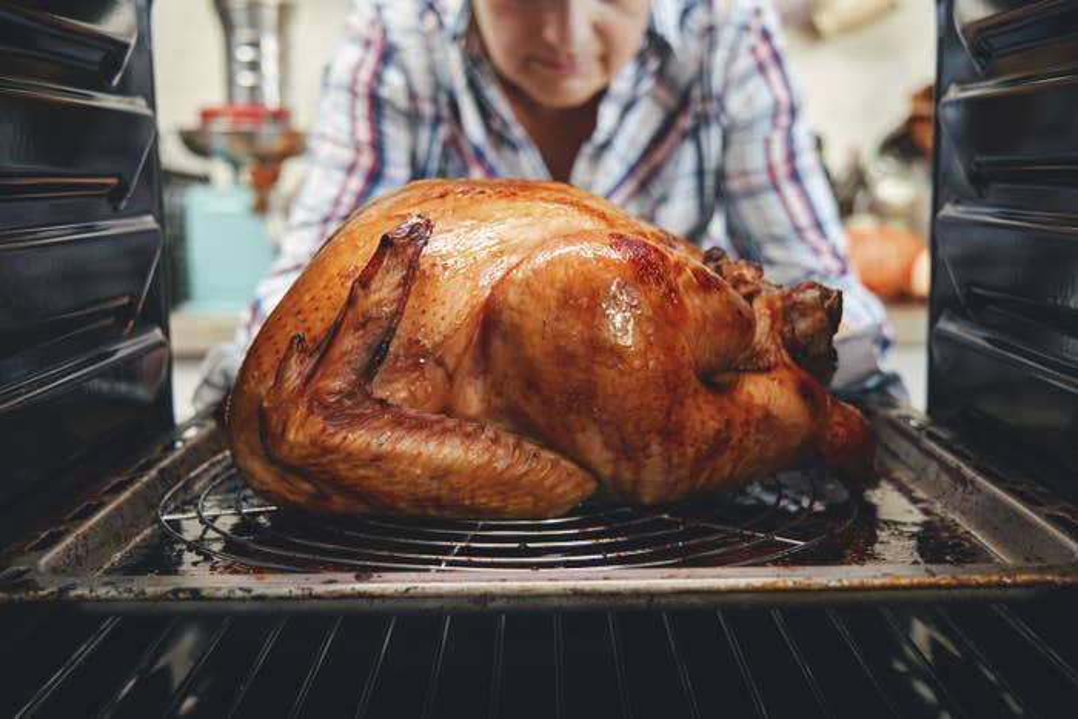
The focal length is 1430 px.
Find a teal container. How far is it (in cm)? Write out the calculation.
Pixel: (224, 248)
Opposite edges: (222, 188), (225, 313)
Apparent span = √((225 - 222)² + (313 - 188)²) = 125 px
Physical span ≈ 16.0 cm
Depth = focal length · physical span / apparent span = 1430 · 16.0 / 125 = 183.0 cm
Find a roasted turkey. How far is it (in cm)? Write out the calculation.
Pixel: (533, 365)
Opposite edges: (242, 370), (833, 361)
Apparent span = √((833 - 242)² + (370 - 361)²) = 591 px
Physical span ≈ 36.0 cm
Depth = focal length · physical span / apparent span = 1430 · 36.0 / 591 = 87.1 cm
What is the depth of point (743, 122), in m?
1.388
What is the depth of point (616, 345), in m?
0.851
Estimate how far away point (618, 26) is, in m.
1.281
